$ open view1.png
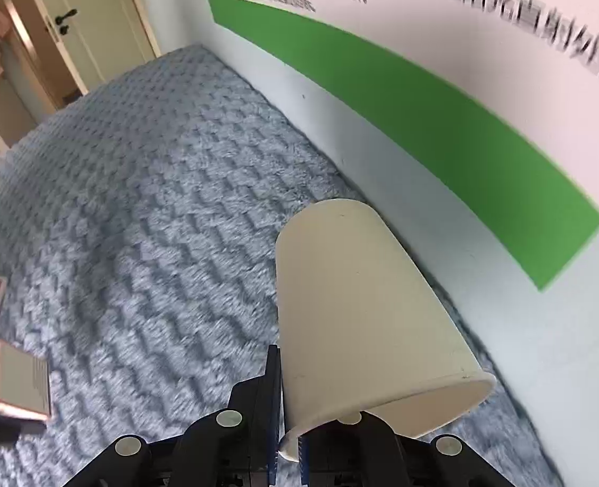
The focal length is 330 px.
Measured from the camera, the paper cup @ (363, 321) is 0.09 m away.
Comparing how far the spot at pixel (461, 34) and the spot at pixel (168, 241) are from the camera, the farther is the spot at pixel (168, 241).
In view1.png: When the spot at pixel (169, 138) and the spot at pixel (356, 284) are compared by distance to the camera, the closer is the spot at pixel (356, 284).
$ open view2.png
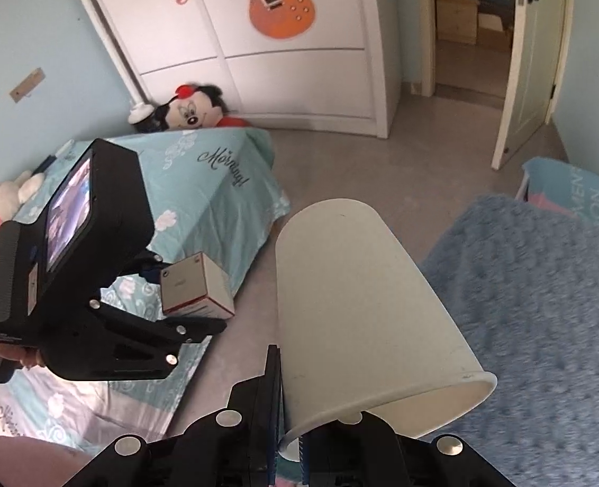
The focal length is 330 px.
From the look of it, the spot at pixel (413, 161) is 1.42 m from the camera.
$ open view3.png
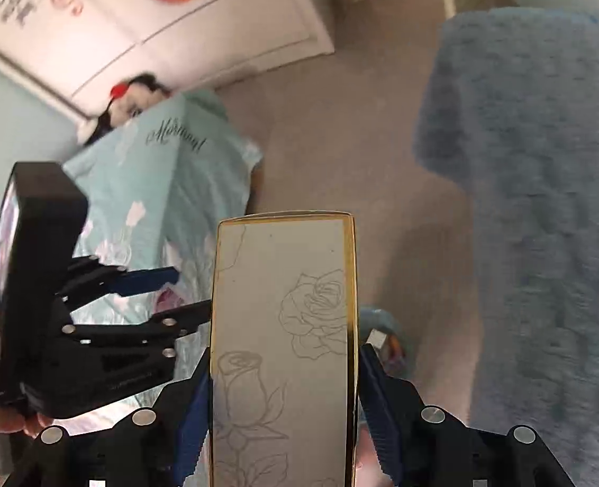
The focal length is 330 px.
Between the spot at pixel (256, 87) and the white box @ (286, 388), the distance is 1.56 m.
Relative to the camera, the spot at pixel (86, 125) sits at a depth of 1.66 m.
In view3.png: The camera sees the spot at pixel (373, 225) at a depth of 0.92 m.
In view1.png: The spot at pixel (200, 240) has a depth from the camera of 0.22 m.
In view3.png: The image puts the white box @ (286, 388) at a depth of 0.10 m.
